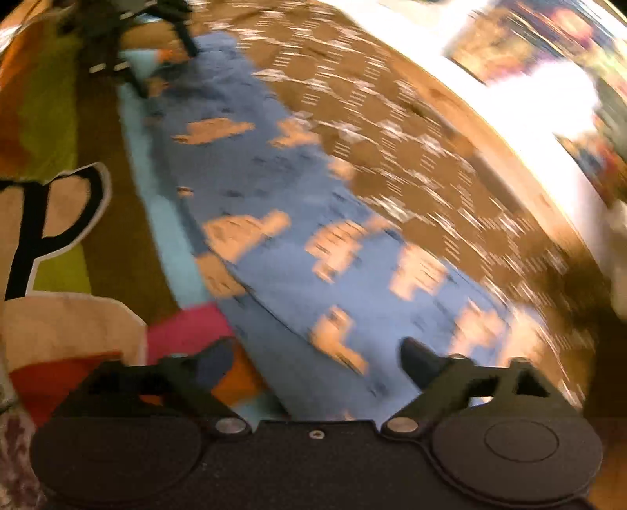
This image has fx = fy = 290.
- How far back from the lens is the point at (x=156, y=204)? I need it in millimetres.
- 233 millimetres
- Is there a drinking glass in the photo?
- No
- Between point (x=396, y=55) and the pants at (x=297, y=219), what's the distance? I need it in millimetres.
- 487 millimetres
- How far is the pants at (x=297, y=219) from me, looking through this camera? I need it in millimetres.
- 281 millimetres
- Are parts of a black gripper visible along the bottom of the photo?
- Yes
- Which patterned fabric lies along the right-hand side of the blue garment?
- The brown and white fabric
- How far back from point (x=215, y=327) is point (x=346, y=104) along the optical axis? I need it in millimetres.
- 217 millimetres
